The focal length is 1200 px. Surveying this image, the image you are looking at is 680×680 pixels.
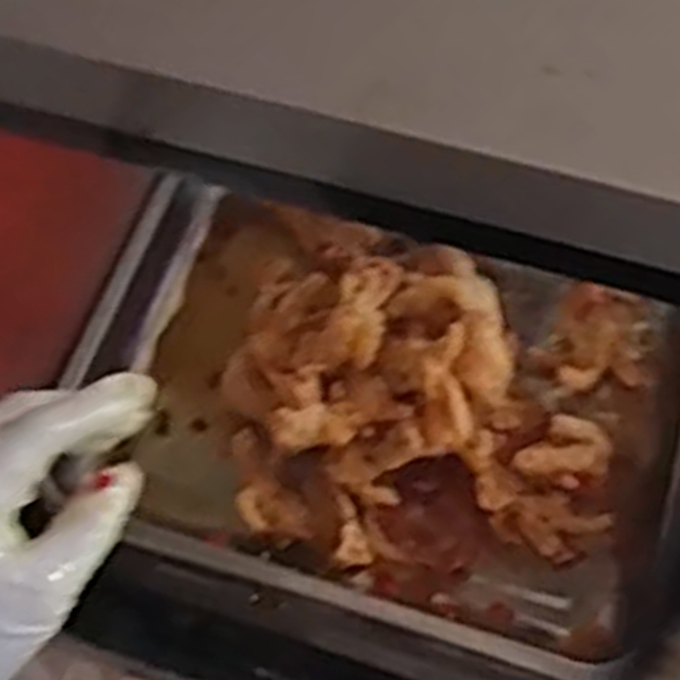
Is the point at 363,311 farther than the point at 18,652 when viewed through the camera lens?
Yes

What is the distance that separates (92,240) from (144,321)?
0.07 metres

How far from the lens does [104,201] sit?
32.70 inches

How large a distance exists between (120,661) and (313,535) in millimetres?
140

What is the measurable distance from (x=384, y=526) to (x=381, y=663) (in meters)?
0.08

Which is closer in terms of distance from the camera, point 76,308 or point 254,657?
point 254,657

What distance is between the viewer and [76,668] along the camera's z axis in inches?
52.68

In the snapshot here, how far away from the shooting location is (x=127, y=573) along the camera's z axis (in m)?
0.78

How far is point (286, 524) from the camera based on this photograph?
0.76 meters

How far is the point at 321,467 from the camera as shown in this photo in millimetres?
766

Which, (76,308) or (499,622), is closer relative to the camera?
(499,622)

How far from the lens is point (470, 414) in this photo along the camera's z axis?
76.1 cm

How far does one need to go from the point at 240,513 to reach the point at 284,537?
3.3 cm

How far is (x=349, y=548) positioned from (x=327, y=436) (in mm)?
68

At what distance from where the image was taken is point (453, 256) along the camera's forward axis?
0.80 m

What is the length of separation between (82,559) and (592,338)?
0.38 metres

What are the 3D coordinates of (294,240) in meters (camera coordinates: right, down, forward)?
(-0.032, -0.071, 0.859)

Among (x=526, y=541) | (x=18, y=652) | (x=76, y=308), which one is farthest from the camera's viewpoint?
(x=76, y=308)

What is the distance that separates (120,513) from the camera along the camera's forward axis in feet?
1.79

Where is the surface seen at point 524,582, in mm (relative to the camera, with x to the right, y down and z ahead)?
(114, 147, 751)

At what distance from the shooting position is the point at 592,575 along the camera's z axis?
0.76m

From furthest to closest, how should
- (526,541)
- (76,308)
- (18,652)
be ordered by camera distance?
(76,308), (526,541), (18,652)

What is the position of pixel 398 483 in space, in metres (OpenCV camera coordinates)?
(0.037, 0.089, 0.771)
